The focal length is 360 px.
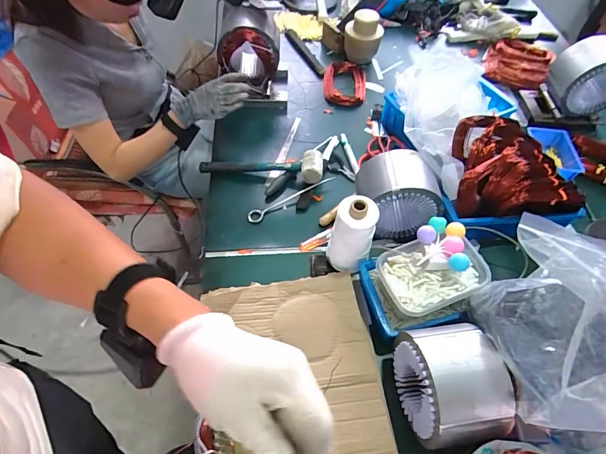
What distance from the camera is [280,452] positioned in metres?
0.231

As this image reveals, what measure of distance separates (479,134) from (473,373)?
1.679ft

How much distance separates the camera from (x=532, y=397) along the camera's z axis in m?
0.434

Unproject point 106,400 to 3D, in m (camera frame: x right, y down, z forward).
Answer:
(-0.685, 0.605, 1.219)

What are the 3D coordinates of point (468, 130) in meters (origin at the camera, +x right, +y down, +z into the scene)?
(0.348, -0.203, 0.770)

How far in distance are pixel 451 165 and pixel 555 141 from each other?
1.421ft

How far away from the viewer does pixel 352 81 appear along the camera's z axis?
1.074 m

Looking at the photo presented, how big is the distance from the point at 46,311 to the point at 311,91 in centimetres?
131.1

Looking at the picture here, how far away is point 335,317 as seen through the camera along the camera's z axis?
2.132ft

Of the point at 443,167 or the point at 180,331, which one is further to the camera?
the point at 443,167

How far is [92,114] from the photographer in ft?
2.582

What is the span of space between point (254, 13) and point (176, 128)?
1.236ft

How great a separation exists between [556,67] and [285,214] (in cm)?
82.2

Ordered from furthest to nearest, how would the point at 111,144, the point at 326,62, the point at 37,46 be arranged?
the point at 326,62, the point at 111,144, the point at 37,46

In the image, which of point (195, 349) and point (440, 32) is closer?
point (195, 349)

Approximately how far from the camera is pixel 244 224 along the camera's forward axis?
785 mm

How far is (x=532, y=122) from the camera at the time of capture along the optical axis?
989 mm

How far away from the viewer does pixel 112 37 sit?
792 mm

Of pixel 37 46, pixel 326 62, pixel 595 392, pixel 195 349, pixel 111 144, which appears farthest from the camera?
pixel 326 62

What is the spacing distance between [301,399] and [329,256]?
48.3 cm

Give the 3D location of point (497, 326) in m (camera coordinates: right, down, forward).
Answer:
(0.261, 0.134, 0.482)

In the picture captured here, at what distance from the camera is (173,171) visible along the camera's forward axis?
3.464ft
